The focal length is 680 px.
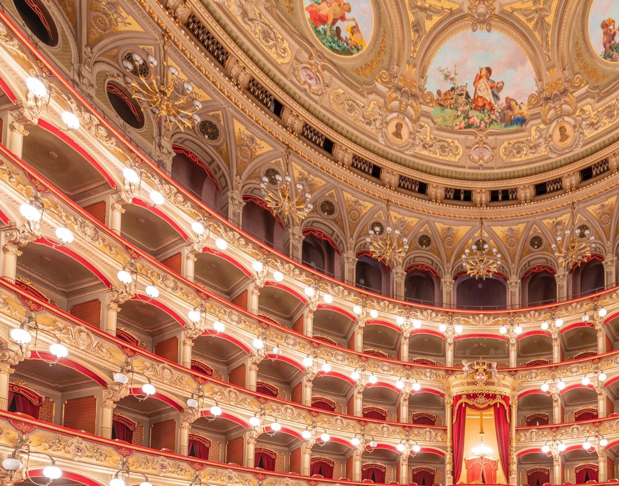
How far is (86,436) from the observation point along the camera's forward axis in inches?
797

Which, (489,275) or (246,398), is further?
(489,275)

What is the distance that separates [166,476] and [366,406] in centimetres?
1571

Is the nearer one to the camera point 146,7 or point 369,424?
point 146,7

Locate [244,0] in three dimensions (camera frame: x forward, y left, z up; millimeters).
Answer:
(30812, 2922, 10908)

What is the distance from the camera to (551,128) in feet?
126

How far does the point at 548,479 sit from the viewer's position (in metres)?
35.3

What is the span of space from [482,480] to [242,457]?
37.7ft

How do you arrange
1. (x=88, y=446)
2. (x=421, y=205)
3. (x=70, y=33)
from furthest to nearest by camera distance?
(x=421, y=205) > (x=70, y=33) > (x=88, y=446)

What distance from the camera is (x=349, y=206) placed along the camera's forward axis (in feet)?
125

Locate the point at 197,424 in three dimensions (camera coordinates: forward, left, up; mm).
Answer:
(28828, 4703, -7657)

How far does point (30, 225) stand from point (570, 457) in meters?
28.9

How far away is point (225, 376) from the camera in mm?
31000

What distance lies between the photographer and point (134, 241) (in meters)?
27.8

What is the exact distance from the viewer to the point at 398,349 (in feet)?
125

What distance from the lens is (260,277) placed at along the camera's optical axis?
3106 centimetres

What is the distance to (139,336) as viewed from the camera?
2738 cm

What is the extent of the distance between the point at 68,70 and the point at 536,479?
29740mm

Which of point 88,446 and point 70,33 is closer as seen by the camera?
point 88,446

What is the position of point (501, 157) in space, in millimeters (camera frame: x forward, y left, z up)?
(40156, -11251, 5045)

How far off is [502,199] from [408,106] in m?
8.02

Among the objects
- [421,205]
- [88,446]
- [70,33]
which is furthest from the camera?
[421,205]

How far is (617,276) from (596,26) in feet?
42.8
